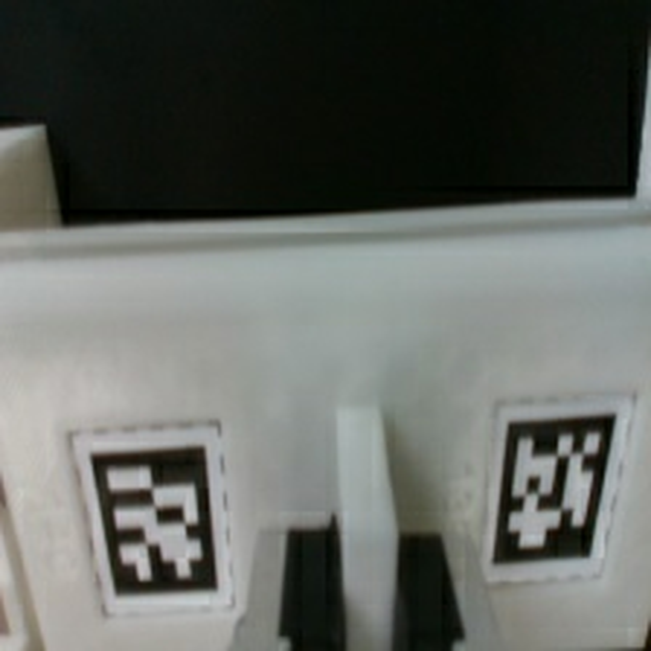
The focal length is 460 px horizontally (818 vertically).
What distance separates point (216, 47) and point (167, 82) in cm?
1.5

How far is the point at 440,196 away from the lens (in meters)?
0.142

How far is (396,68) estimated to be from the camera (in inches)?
5.27

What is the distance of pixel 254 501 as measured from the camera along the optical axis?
4.45 inches

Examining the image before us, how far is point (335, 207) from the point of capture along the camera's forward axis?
5.56 inches

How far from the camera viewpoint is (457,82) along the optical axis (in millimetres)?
135

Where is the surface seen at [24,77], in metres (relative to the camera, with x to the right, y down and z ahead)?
(-0.086, -0.039, 0.129)

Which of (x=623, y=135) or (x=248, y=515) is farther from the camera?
(x=623, y=135)

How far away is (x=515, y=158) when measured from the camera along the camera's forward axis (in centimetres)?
14.1

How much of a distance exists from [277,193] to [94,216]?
0.055 meters

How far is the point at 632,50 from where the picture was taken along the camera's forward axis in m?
0.136

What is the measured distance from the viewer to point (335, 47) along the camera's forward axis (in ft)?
0.432

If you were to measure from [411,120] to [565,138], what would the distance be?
1.88 inches

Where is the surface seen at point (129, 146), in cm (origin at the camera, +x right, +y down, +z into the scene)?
(-5.9, -2.9, 13.5)

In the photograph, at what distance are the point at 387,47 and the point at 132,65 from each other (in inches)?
2.86

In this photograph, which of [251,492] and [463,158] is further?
[463,158]

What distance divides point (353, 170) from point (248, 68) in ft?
0.114

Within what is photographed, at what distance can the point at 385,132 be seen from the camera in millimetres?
137

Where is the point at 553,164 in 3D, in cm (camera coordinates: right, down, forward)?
(6.9, -2.7, 14.2)

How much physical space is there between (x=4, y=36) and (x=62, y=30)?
0.016 m
